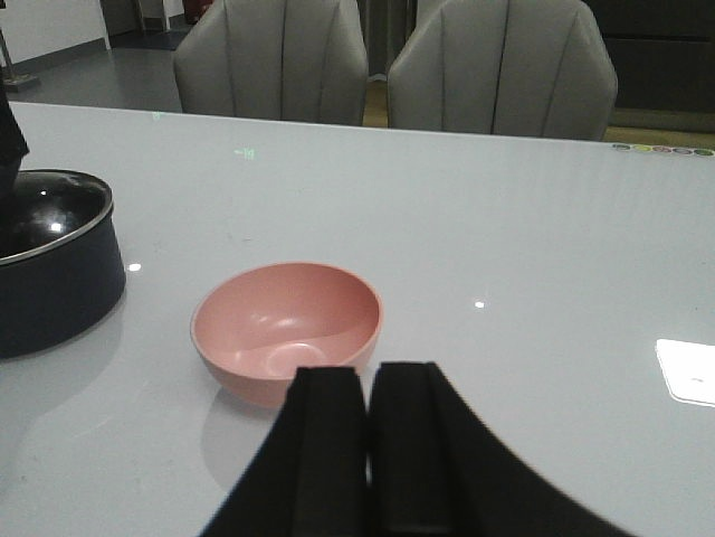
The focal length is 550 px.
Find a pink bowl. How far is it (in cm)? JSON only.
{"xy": [276, 319], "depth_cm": 44.2}
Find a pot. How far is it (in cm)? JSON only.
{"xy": [63, 279], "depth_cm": 41.2}
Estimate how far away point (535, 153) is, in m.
0.795
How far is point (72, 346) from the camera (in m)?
0.445
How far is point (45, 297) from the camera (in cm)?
40.9
